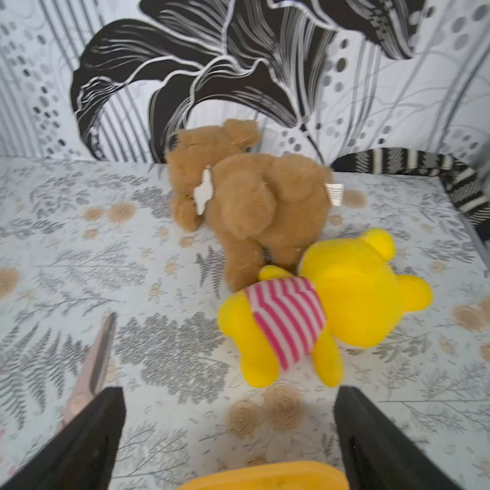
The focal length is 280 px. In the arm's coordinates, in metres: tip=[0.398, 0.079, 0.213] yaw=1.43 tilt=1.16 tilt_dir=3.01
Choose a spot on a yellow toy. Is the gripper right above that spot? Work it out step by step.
Yellow toy: pixel (283, 319)
Going straight down, the gripper lands at: (232, 456)
Offset right in the picture ~ 0.043 m
Offset up in the picture ~ 0.083 m
Picture right, in the arm's axes = (cos(yaw), sin(yaw)) = (cos(1.43), sin(1.43)) = (0.140, 0.990)
Picture up, in the arm's axes = (-sin(yaw), cos(yaw)) = (-0.990, 0.140)
Move = offset right * picture right + offset up * picture up = 0.043 * (0.140, 0.990) + 0.083 * (-0.990, 0.140) = (-0.076, 0.054) m
Target = tip + move = (0.398, 0.079) + (-0.076, 0.054) = (0.322, 0.133) m
Length of the move = sqrt((-0.076)**2 + 0.054**2) = 0.093 m
Lined up (within 0.02 m)? 0.093 >= 0.02, so no
